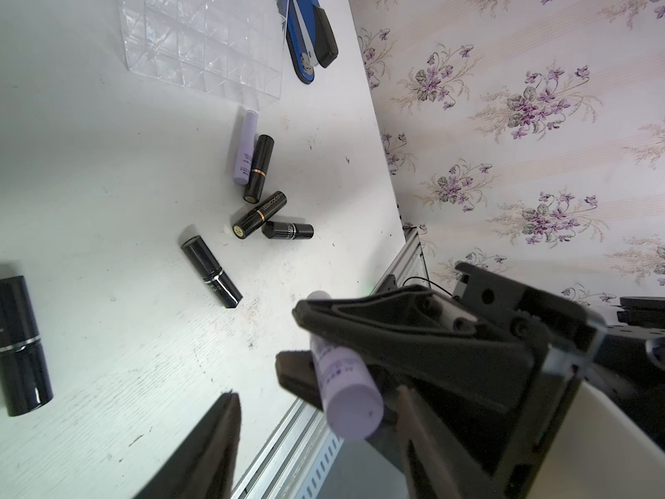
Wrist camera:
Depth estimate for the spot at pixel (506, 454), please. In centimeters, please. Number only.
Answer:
10.3
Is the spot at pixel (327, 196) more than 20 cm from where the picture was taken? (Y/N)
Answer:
Y
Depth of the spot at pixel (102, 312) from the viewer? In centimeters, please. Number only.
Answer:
20.6
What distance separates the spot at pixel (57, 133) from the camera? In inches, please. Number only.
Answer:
7.5
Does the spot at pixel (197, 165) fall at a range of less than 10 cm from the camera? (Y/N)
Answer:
N
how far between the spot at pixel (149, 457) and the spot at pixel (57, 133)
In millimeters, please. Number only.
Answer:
245
